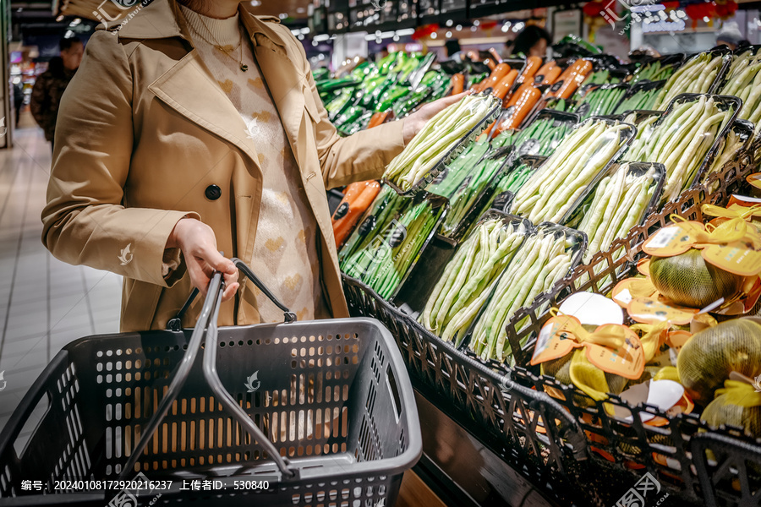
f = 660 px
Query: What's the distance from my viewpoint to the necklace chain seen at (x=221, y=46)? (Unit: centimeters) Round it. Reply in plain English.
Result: Estimated at 90 cm.
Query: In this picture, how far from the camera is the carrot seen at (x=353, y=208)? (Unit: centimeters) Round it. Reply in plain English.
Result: Depth: 136 cm.
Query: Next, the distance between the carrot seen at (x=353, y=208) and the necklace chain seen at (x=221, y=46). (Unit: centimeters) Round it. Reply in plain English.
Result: Somewhere around 52 cm.
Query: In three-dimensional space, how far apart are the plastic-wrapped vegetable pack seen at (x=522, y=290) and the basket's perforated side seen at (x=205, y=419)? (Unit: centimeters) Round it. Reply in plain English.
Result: roughly 45 cm
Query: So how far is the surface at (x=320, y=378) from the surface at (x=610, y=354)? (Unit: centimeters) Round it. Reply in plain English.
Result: Approximately 36 cm.
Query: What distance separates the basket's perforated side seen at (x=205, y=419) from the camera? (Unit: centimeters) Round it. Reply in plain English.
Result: The basket's perforated side seen at (x=205, y=419) sits about 81 cm away.
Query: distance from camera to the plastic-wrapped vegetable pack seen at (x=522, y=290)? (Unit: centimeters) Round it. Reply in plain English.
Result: It's about 92 cm away.
